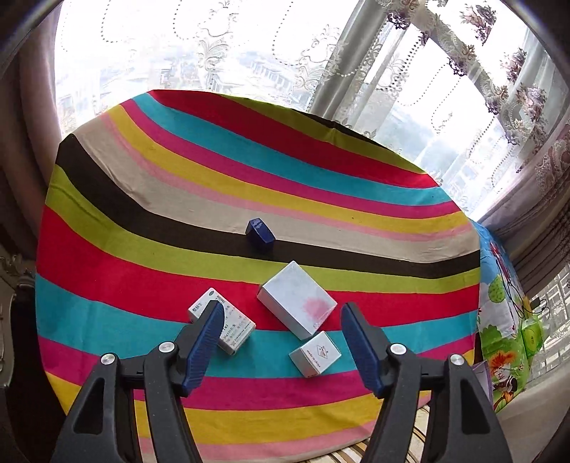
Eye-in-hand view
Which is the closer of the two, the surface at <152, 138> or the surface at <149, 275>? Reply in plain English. Of the surface at <149, 275> and the surface at <152, 138>, the one nearer the lens is the surface at <149, 275>.
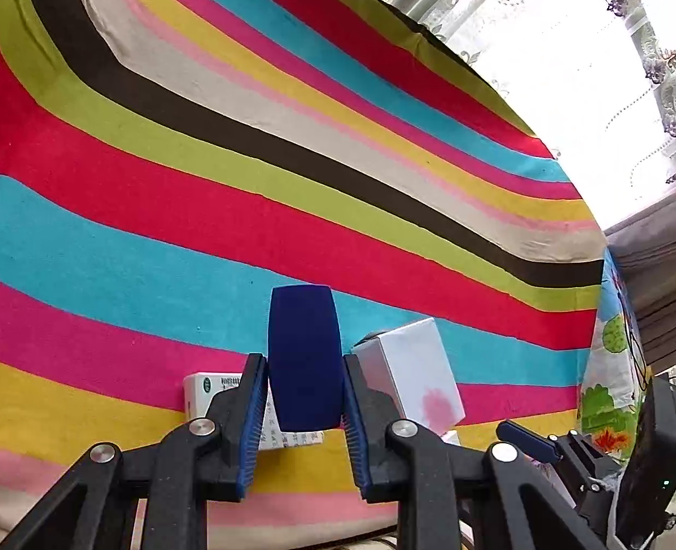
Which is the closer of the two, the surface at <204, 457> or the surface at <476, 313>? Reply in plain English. Of the surface at <476, 313> and the surface at <204, 457>, the one nearer the lens is the surface at <204, 457>.
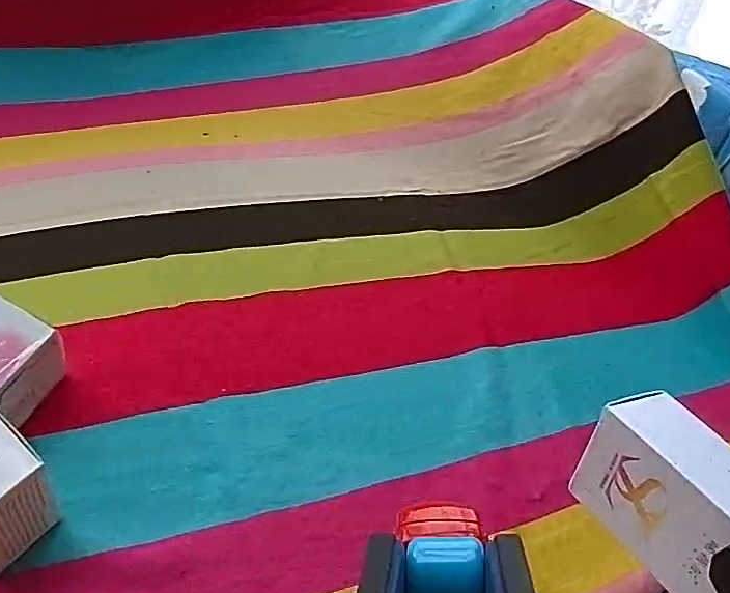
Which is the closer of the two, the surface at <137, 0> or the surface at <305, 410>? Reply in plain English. Of the surface at <305, 410> and the surface at <137, 0>, the one nearer the lens is the surface at <305, 410>.
